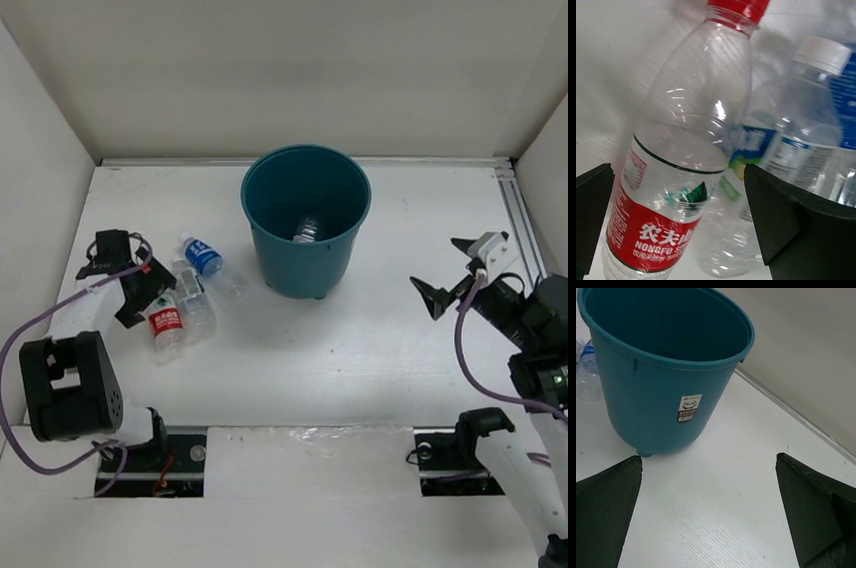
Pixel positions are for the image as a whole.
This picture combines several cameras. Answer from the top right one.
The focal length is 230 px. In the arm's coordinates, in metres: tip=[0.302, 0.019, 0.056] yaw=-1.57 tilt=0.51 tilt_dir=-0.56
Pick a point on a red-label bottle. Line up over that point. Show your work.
Red-label bottle: pixel (673, 198)
Spot straight below the gripper: (677, 168)
Offset right in the image ≈ -0.007 m
Offset up in the image ≈ -0.011 m
Image right, in the arm's axes = (cos(yaw), sin(yaw)) = (cos(-1.57), sin(-1.57)) = (0.001, -1.000)
Image up, in the arm's axes = (-sin(yaw), cos(yaw)) = (1.000, 0.001)
Move = offset right × image right + offset up × image up = -0.007 × (0.001, -1.000) + (-0.011) × (1.000, 0.001) = (-0.011, 0.007) m
Target = tip + move = (0.302, 0.019) + (-0.011, 0.007) = (0.291, 0.026) m
Distance to move = √((-0.011)² + 0.007²) = 0.013 m
Lined up before the move (within 0.02 m)? 0.013 < 0.02, so yes
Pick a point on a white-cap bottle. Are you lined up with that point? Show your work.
White-cap bottle: pixel (807, 134)
Spot straight below the gripper: (677, 168)
Offset right in the image ≈ 0.080 m
Offset up in the image ≈ 0.022 m
Image right, in the arm's axes = (cos(yaw), sin(yaw)) = (cos(-1.57), sin(-1.57)) = (0.001, -1.000)
Image up, in the arm's axes = (-sin(yaw), cos(yaw)) = (1.000, 0.001)
Move = offset right × image right + offset up × image up = 0.080 × (0.001, -1.000) + 0.022 × (1.000, 0.001) = (0.022, -0.080) m
Target = tip + move = (0.302, 0.019) + (0.022, -0.080) = (0.324, -0.061) m
Distance to move = √(0.022² + (-0.080)²) = 0.083 m
Lined up (within 0.02 m)? 0.083 ≥ 0.02, so no
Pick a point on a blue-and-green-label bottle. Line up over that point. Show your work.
Blue-and-green-label bottle: pixel (751, 145)
Spot straight below the gripper: (677, 168)
Offset right in the image ≈ 0.047 m
Offset up in the image ≈ 0.013 m
Image right, in the arm's axes = (cos(yaw), sin(yaw)) = (cos(-1.57), sin(-1.57)) = (0.001, -1.000)
Image up, in the arm's axes = (-sin(yaw), cos(yaw)) = (1.000, 0.001)
Move = offset right × image right + offset up × image up = 0.047 × (0.001, -1.000) + 0.013 × (1.000, 0.001) = (0.013, -0.047) m
Target = tip + move = (0.302, 0.019) + (0.013, -0.047) = (0.315, -0.028) m
Distance to move = √(0.013² + (-0.047)²) = 0.049 m
Lined up before the move (within 0.02 m)? 0.049 ≥ 0.02, so no
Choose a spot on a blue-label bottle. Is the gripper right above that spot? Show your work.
Blue-label bottle: pixel (855, 99)
Spot straight below the gripper: (677, 168)
Offset right in the image ≈ 0.121 m
Offset up in the image ≈ 0.039 m
Image right, in the arm's axes = (cos(yaw), sin(yaw)) = (cos(-1.57), sin(-1.57)) = (0.001, -1.000)
Image up, in the arm's axes = (-sin(yaw), cos(yaw)) = (1.000, 0.001)
Move = offset right × image right + offset up × image up = 0.121 × (0.001, -1.000) + 0.039 × (1.000, 0.001) = (0.039, -0.121) m
Target = tip + move = (0.302, 0.019) + (0.039, -0.121) = (0.341, -0.102) m
Distance to move = √(0.039² + (-0.121)²) = 0.127 m
Lined up (within 0.02 m)? 0.127 ≥ 0.02, so no
